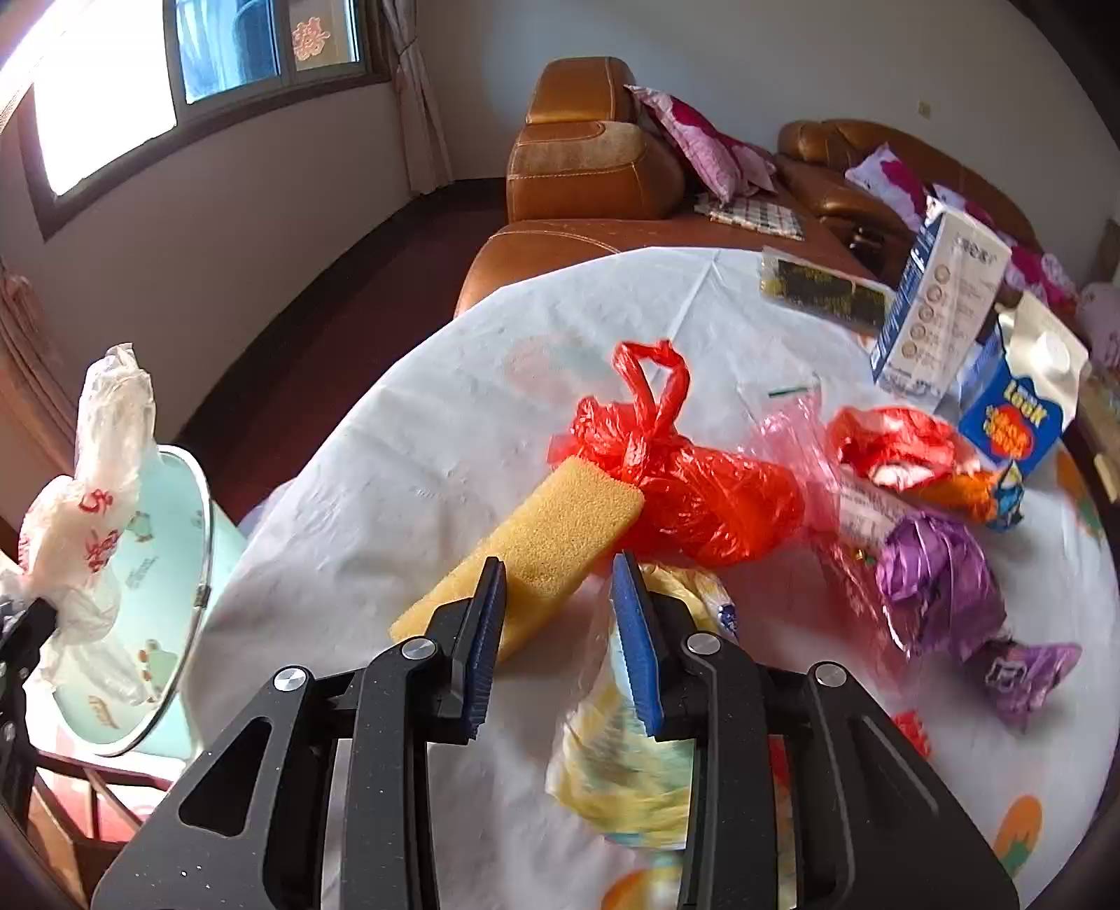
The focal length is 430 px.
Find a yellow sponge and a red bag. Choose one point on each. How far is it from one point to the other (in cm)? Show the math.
Yellow sponge: pixel (540, 547), depth ≈ 12.5 cm
Red bag: pixel (694, 491), depth ≈ 12.8 cm
Gap in the image plane ≈ 5.0 cm
Depth gap = 12.8 − 12.5 = 0.3 cm
Straight-line distance = √(gap in the image plane² + depth gap²) = √(5.0² + 0.3²) = 5.0 cm
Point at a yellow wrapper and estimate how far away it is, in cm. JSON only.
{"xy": [631, 757], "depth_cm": 8.7}
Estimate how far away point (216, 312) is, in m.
1.009
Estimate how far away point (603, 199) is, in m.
0.917
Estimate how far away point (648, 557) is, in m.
0.131
